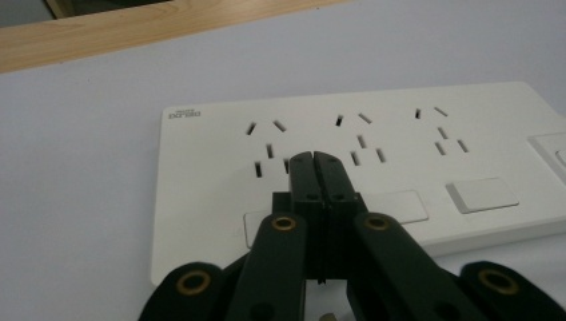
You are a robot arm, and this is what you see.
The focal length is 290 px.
Point to a power strip. Answer: [361, 166]
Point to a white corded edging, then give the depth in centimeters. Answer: No white corded edging in view, so I can't say.
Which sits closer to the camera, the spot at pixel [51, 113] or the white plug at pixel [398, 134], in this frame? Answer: No white plug in view, so I can't say.
